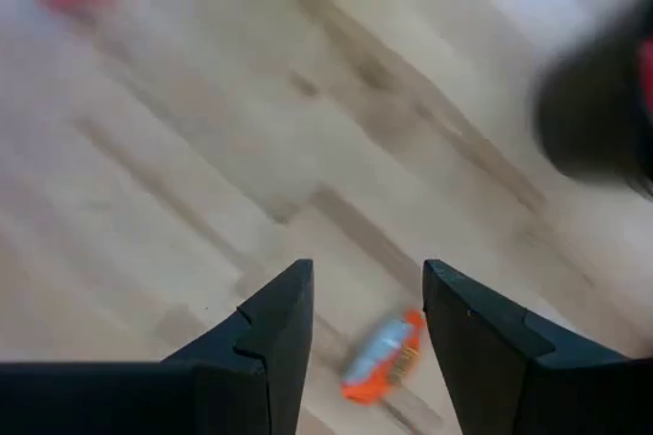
wrist-cam gripper alignment to the orange-red sweet at (382, 355)	right by 1.7 centimetres, then down by 12.7 centimetres
approach-axis distance from fingertips to the orange-red sweet at (382, 355)	12.1 centimetres
